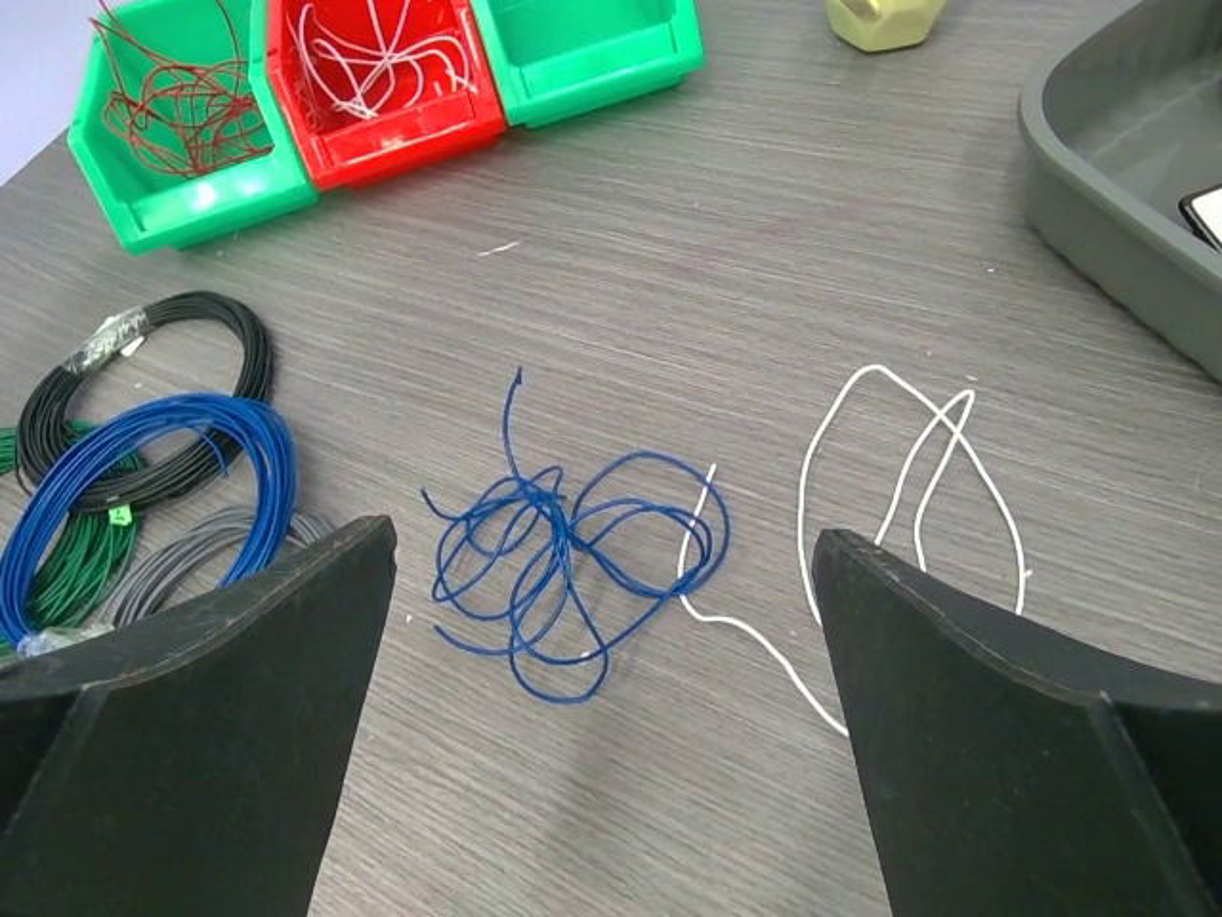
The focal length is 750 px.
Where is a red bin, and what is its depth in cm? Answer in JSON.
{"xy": [394, 115], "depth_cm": 42.9}
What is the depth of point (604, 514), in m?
0.33
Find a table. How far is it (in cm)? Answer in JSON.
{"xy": [766, 232], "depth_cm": 39.1}
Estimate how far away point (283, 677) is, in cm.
10.1
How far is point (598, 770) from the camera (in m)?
0.28
